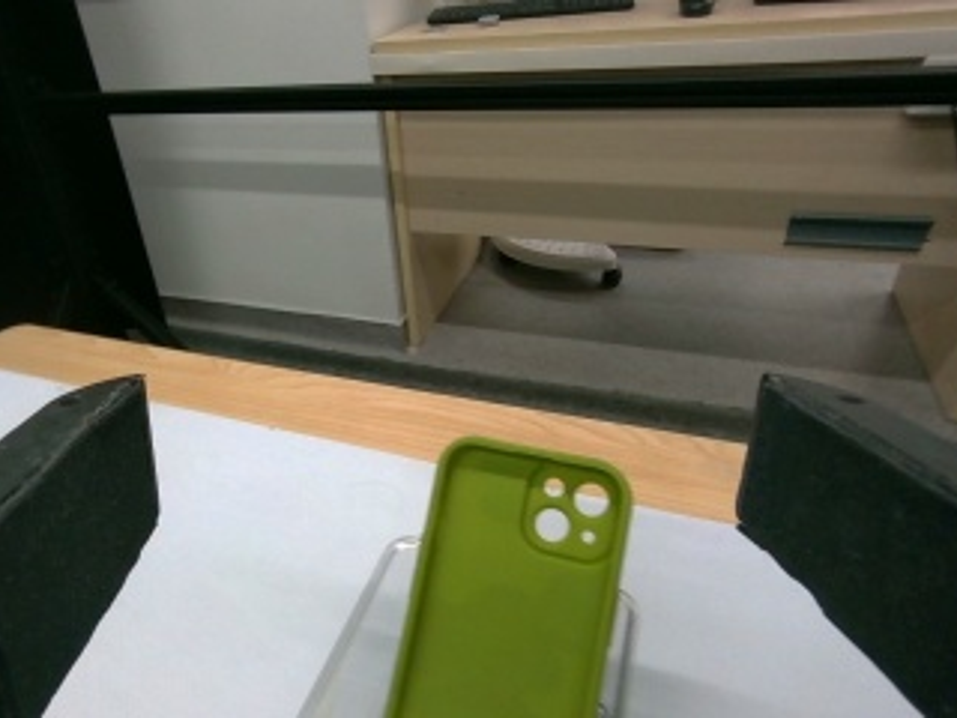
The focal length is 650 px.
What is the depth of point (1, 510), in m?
0.062
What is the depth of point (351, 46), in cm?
132.3
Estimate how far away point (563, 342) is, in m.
1.704
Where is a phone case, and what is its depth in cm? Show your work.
Location: (515, 575)
Endpoints: (416, 573), (613, 611)
Apparent size = √((613 - 416)² + (611 - 573)²) = 201 px
Physical size ≈ 7.5 cm
Depth = focal length × physical size / apparent size = 650 × 7.5 / 201 = 24.3 cm
